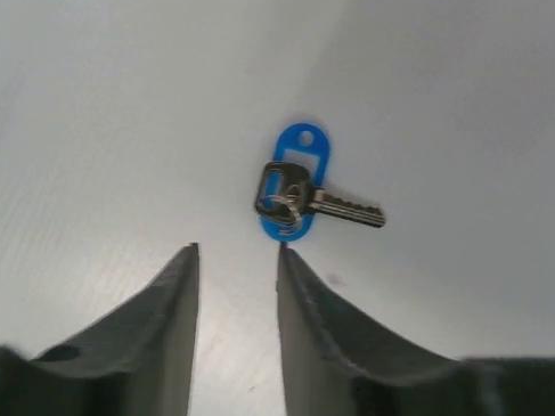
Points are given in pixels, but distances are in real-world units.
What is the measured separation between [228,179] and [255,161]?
14 millimetres

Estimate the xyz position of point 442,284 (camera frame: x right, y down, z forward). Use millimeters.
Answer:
(67, 31, 207)

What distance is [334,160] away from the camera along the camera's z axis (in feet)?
0.665

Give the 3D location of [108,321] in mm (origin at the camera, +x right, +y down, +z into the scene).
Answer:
(-31, 21, 88)

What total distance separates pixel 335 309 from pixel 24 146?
172mm

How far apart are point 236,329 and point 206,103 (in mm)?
98

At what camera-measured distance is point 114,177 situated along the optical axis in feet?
0.682

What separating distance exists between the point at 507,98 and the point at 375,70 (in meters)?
0.052

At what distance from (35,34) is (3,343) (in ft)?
0.465

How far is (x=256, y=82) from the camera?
0.656 feet

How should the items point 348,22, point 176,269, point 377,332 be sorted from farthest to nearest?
1. point 348,22
2. point 176,269
3. point 377,332

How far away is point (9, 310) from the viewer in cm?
21.9

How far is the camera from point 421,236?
0.673 feet

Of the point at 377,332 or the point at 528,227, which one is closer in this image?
the point at 377,332

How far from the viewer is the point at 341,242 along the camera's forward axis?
207 mm

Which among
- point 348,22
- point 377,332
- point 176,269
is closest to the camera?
point 377,332

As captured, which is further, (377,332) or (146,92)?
(146,92)

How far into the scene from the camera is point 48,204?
21.1 cm

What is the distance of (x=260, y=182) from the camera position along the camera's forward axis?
20.2 cm

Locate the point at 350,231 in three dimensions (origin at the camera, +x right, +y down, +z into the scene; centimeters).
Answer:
(3.0, 1.0, 20.6)

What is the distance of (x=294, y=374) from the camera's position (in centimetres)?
9.9

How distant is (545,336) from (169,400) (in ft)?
0.592

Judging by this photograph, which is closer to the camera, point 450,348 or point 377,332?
point 377,332
